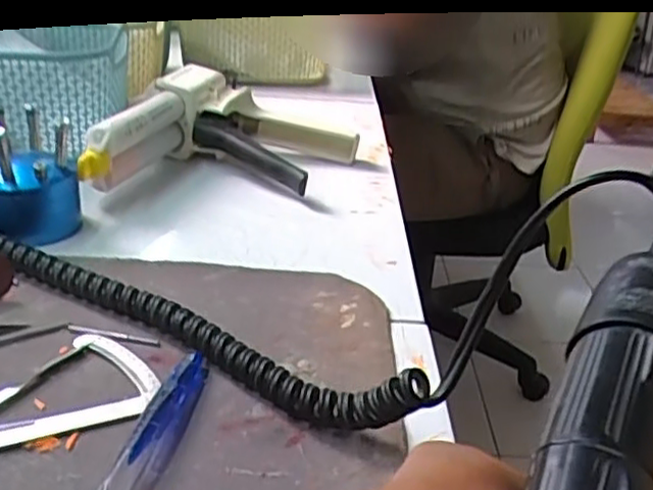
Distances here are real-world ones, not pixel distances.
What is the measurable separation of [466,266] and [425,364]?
131.9 cm

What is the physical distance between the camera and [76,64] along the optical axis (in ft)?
1.533

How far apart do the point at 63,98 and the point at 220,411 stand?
0.282 metres

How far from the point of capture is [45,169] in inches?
15.60

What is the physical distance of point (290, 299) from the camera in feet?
1.216

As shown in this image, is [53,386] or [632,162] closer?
[53,386]

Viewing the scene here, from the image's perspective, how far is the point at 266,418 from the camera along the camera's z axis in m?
0.285

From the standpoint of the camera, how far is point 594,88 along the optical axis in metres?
1.171

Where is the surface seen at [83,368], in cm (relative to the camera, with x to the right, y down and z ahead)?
(-10.5, 5.3, 30.6)

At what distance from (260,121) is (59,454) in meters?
0.340

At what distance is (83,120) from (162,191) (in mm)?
74

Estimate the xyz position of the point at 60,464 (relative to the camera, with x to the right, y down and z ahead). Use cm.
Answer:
(-9.6, 7.9, 25.6)

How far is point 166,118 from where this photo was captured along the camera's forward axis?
0.497 m

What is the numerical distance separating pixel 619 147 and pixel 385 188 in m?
2.056

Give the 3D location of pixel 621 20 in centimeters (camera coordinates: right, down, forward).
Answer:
(46.1, -34.9, 112.2)

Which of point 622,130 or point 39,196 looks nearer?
point 39,196

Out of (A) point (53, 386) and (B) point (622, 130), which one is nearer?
(A) point (53, 386)

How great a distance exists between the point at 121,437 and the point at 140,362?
4.3 centimetres

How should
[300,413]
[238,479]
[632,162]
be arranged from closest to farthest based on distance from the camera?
1. [238,479]
2. [300,413]
3. [632,162]

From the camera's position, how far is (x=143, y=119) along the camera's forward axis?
1.532 ft

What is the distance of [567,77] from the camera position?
1254mm

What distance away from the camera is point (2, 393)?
282mm

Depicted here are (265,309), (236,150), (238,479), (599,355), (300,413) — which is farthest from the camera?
(236,150)
